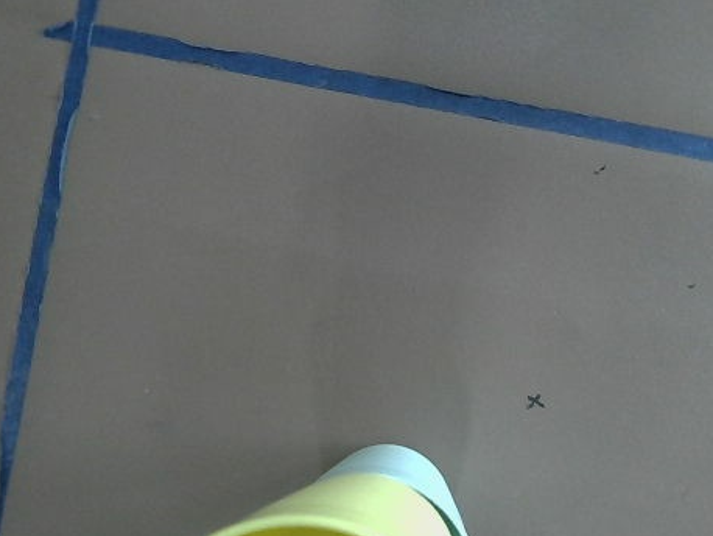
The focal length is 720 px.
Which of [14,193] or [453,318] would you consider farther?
[14,193]

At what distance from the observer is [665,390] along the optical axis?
30.9 cm

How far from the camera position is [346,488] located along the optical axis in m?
0.220

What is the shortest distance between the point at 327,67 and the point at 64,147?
127mm

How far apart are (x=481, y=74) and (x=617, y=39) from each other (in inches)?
2.38

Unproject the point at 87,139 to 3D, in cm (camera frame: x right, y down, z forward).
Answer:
(-12.3, -5.9, 34.3)

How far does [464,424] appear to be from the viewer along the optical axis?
321mm

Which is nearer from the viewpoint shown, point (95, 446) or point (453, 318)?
point (453, 318)

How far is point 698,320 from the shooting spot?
0.307 metres

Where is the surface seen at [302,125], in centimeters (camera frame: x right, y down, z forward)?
(-2.4, -6.4, 33.0)

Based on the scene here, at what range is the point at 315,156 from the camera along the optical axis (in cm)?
32.9

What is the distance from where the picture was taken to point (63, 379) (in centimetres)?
34.5

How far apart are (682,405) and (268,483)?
0.190 m

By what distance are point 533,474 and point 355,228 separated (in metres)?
0.137

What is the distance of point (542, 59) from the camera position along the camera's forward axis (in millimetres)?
316

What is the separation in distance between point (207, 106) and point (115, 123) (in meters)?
0.044

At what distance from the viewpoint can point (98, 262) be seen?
13.48 inches

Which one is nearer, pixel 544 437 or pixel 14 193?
pixel 544 437

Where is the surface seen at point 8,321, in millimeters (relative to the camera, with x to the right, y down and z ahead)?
(-162, 25, 348)

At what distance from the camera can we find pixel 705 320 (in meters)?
0.307

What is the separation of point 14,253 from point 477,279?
215 mm
